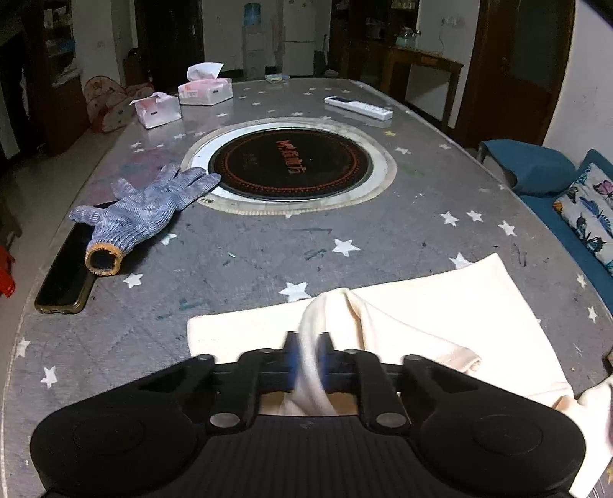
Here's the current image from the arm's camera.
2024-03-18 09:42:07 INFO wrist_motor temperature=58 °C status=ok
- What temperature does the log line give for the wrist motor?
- The log line gives a wrist motor temperature of 58 °C.
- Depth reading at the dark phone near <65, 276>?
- 0.2 meters.
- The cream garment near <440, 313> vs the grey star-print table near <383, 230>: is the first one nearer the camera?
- Yes.
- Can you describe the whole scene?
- A grey table printed with stars fills most of the view, with a cream cloth item at the near side by a black gripper. A grey knitted glove, a dark phone, tissue packs and a white remote-like object sit around a round black panel set in the tabletop. Behind it is a room with wooden doors, a small wooden table and a blue seat with a patterned cushion.
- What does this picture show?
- A cream piece of clothing lies on a grey star-patterned table, with black gripper parts in front and a glove, a phone and tissue packs further back.
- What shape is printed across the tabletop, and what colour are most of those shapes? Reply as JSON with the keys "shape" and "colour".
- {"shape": "star", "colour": "white"}
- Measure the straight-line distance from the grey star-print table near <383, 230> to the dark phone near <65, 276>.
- 0.3 meters.
